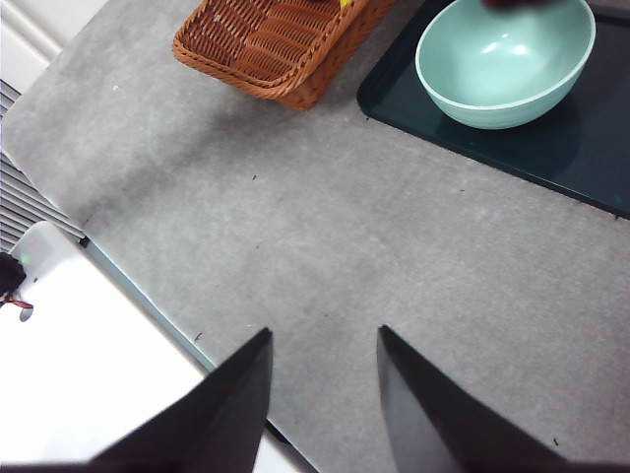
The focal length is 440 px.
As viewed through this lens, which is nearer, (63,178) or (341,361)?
(341,361)

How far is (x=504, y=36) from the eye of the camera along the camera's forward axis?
370 millimetres

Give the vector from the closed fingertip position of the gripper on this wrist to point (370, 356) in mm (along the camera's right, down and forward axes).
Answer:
(33, 57, 195)

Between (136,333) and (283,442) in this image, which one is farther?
(136,333)

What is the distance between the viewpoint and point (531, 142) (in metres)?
0.339

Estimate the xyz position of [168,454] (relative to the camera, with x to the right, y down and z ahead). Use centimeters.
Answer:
(-2.4, 3.4, 6.8)

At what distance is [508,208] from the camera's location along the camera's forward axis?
0.327m

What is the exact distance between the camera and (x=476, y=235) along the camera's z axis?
0.327m

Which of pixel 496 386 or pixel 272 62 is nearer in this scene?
pixel 496 386

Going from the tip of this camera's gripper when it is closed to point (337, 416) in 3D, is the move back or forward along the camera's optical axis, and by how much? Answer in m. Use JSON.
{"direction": "forward", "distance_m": 0.187}

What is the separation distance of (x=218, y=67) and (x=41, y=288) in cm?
30.2

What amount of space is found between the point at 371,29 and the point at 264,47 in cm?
12.3

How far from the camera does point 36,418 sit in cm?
40.9

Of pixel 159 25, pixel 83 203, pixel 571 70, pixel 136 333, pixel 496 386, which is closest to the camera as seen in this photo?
pixel 496 386

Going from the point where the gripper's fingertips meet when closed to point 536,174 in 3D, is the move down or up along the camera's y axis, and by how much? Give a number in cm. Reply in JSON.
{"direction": "up", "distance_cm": 7.3}

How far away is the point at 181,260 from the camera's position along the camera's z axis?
16.66 inches

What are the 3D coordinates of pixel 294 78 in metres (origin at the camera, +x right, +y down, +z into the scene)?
(-0.024, -0.134, 0.381)

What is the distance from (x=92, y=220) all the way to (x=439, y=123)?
1.257 ft

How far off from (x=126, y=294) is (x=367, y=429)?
26.8 cm

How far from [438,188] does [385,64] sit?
0.492 feet

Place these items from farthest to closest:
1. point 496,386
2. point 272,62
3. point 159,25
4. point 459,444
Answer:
point 159,25 > point 272,62 > point 496,386 > point 459,444

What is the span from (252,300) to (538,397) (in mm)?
222

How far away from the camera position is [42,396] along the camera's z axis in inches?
16.42

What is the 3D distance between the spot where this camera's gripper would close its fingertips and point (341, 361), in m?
0.212

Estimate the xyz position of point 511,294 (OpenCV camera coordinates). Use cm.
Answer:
(12.7, 4.0, 30.1)

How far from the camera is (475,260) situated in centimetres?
31.9

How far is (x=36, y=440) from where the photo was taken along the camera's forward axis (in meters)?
0.398
